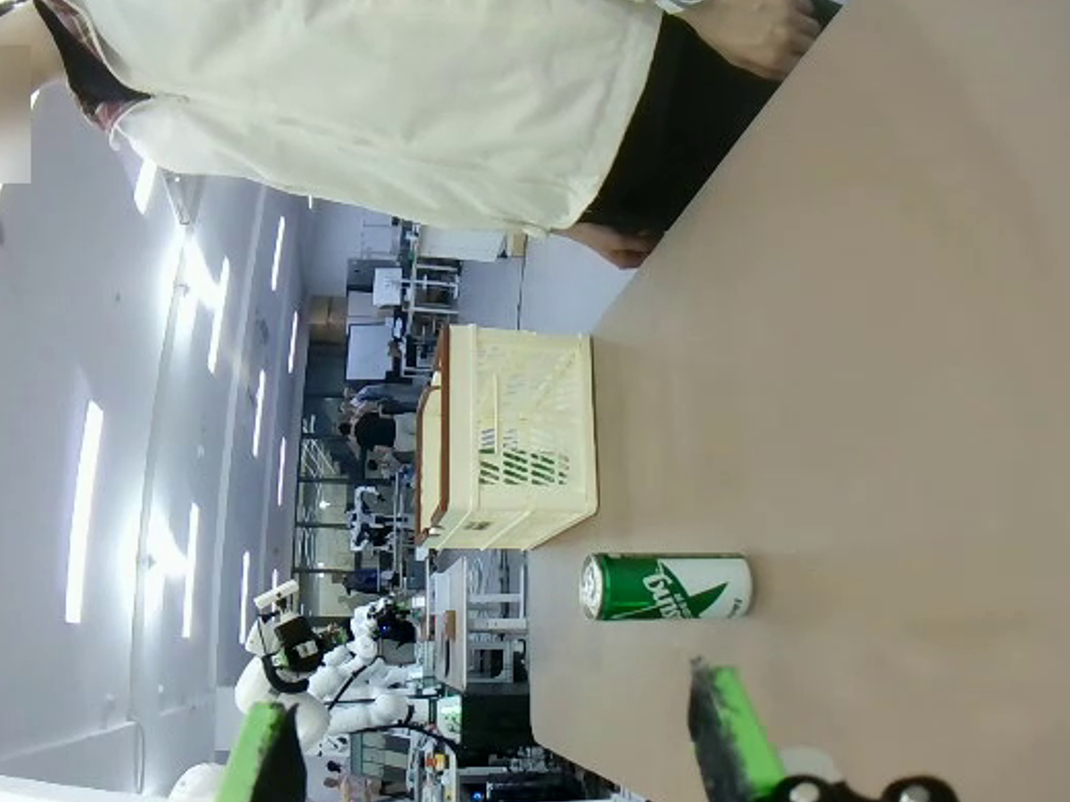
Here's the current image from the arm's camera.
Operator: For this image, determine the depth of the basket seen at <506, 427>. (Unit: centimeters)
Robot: roughly 95.0 cm
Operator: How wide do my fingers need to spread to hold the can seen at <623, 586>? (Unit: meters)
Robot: roughly 0.048 m
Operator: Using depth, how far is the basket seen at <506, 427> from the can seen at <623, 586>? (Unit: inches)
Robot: roughly 17.0 in
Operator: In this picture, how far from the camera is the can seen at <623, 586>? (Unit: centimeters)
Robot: roughly 55.7 cm
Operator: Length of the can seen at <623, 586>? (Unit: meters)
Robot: roughly 0.140 m
